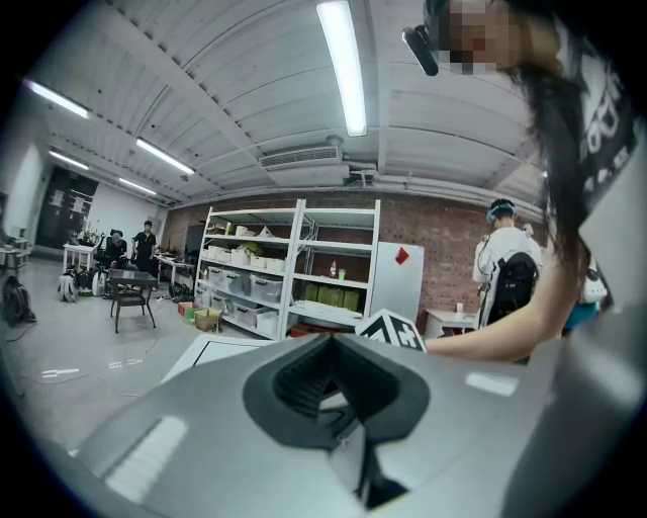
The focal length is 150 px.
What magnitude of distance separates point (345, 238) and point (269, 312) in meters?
1.626

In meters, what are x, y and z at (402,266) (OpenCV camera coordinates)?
(0.850, 0.092, 1.594)

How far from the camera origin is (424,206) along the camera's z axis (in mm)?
2182

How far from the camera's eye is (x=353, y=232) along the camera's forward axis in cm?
240.1

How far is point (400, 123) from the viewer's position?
1400 mm

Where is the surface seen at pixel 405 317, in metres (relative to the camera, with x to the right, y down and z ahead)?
(0.880, 0.653, 1.522)

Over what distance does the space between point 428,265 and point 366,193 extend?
1535 mm

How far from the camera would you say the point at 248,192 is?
120.90 inches

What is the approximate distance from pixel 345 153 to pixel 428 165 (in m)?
1.332

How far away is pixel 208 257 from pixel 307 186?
7.149 ft

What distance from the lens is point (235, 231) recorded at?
293.1 centimetres

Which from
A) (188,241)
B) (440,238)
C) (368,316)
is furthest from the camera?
(188,241)

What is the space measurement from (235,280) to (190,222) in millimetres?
3674

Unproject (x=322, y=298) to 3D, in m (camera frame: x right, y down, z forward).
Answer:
(-0.044, 0.538, 1.979)

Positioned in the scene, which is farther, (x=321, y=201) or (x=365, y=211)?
(x=321, y=201)

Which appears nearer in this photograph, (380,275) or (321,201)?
(380,275)

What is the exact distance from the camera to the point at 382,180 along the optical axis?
204.2 cm

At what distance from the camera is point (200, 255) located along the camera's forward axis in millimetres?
2416

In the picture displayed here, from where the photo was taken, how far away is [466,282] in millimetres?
1875

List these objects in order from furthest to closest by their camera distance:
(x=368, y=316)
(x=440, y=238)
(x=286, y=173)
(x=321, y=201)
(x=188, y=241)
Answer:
(x=188, y=241)
(x=321, y=201)
(x=286, y=173)
(x=440, y=238)
(x=368, y=316)

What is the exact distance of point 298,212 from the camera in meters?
1.945

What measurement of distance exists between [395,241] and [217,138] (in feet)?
10.934
